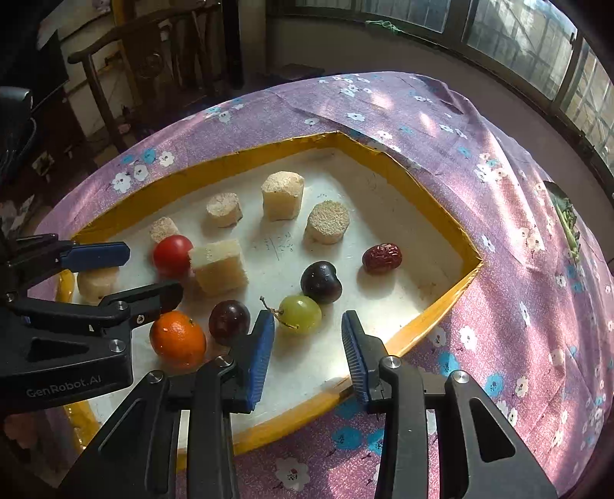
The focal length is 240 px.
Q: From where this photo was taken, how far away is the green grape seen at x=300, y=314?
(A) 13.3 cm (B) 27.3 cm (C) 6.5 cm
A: A
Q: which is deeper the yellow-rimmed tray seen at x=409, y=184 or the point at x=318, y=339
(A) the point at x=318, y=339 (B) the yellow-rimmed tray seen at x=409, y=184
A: B
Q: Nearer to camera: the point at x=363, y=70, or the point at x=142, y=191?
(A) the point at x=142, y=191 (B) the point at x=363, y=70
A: A
